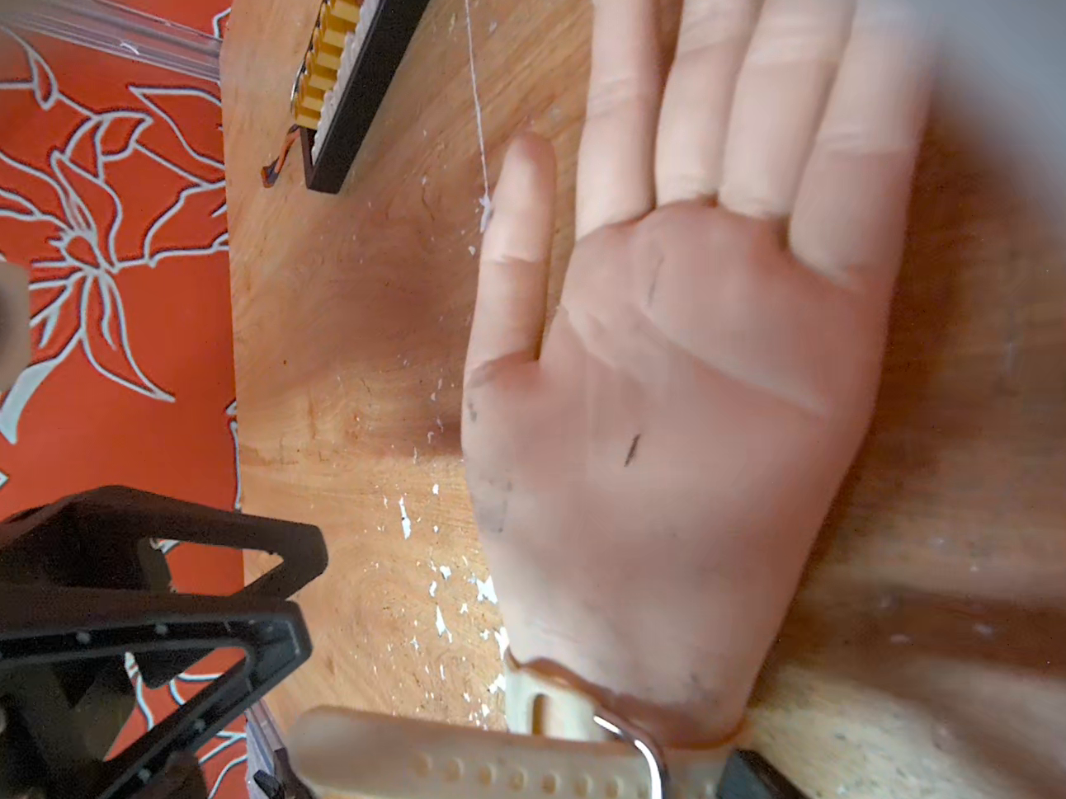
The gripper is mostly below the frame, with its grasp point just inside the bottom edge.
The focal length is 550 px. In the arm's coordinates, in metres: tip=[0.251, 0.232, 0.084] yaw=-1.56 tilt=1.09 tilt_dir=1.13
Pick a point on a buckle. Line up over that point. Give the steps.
Buckle: pixel (656, 772)
Spot straight below the gripper: (512, 768)
Error right in the image ~ 0.010 m
Error up in the image ~ -0.003 m
Image right, in the arm's axes = (cos(yaw), sin(yaw)) = (cos(-1.56), sin(-1.56)) = (0.011, -1.000)
Image up, in the arm's axes = (-sin(yaw), cos(yaw)) = (1.000, 0.011)
Move = error right * image right + error up * image up = 0.010 * (0.011, -1.000) + (-0.003) * (1.000, 0.011) = (-0.003, -0.010) m
New position = tip + move = (0.251, 0.232) + (-0.003, -0.010) = (0.248, 0.222) m
Distance to move = sqrt((-0.003)**2 + (-0.010)**2) = 0.010 m
Lined up before moving (within 0.02 m)? 0.010 < 0.02, so yes
